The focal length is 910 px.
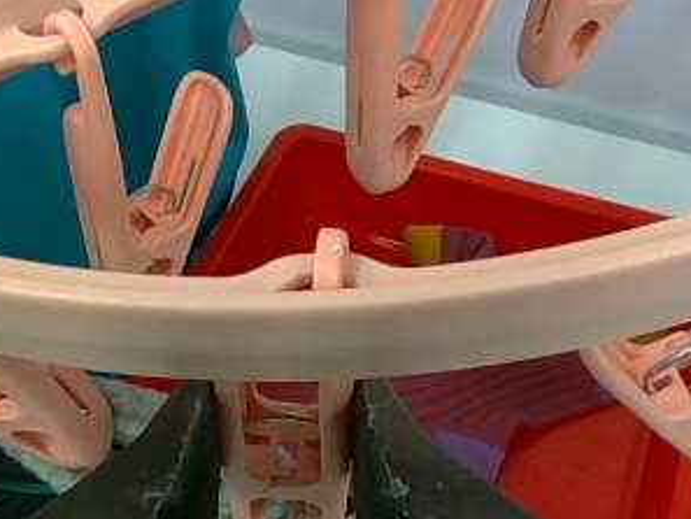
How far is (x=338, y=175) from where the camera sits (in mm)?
595

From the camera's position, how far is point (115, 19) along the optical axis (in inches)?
5.81

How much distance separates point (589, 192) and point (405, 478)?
0.584 metres

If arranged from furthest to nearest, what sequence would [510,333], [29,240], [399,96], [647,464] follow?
1. [647,464]
2. [29,240]
3. [399,96]
4. [510,333]

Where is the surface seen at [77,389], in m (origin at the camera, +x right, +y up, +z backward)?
(-0.045, -0.022, -0.150)

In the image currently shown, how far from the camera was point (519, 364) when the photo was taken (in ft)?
1.726

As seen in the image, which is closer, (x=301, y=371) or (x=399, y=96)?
(x=301, y=371)

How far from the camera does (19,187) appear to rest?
0.421 m

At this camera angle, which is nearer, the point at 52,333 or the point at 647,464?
the point at 52,333

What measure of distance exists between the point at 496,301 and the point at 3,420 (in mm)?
87

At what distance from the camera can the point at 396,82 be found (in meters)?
0.186

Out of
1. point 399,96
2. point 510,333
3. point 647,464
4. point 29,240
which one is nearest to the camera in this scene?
point 510,333

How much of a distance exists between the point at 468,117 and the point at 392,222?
148 mm

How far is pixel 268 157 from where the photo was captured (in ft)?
1.900

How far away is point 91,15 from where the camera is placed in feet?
0.478

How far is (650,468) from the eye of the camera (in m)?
0.505

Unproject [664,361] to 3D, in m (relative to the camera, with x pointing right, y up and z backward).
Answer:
(0.053, -0.017, -0.156)

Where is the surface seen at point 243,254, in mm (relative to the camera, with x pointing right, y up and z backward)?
(-63, 3, -553)

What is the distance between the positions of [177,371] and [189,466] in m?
0.014

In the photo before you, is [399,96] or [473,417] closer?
[399,96]

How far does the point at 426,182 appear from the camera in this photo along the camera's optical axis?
1.864 feet

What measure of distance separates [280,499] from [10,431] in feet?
0.154
